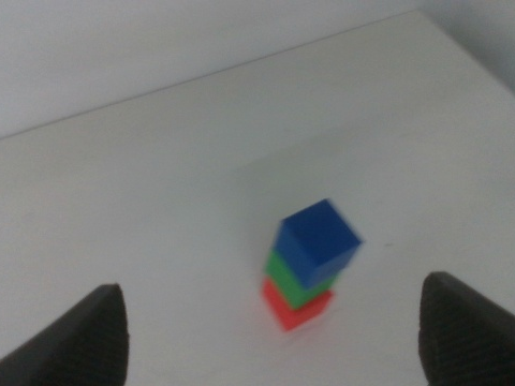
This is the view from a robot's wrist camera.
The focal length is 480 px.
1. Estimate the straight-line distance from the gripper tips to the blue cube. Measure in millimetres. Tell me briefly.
Around 284 mm to the blue cube.
